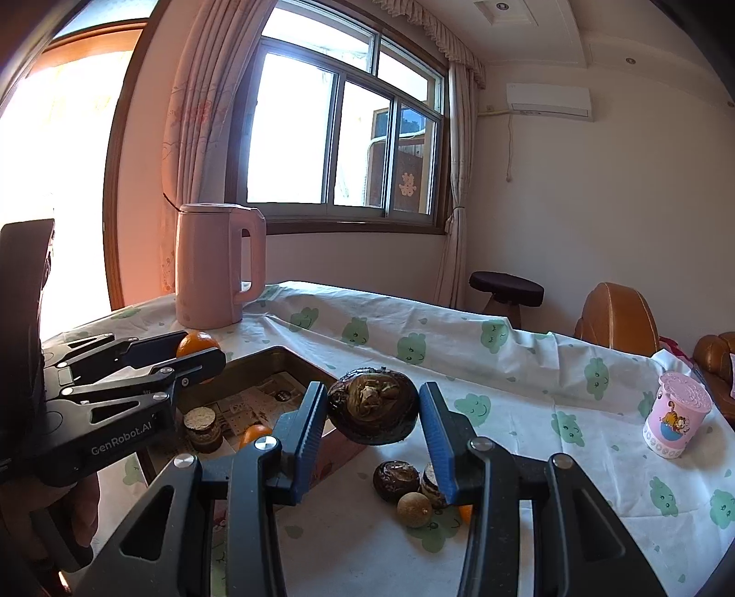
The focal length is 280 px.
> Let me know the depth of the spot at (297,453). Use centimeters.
Roughly 7 cm.
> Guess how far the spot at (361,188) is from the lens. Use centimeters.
Roughly 169 cm.
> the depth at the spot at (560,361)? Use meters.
Roughly 0.33 m.
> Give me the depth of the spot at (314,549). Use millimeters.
Roughly 139 mm.
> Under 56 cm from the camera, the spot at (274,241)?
No.
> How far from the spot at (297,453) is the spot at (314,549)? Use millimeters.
Roughly 136 mm.
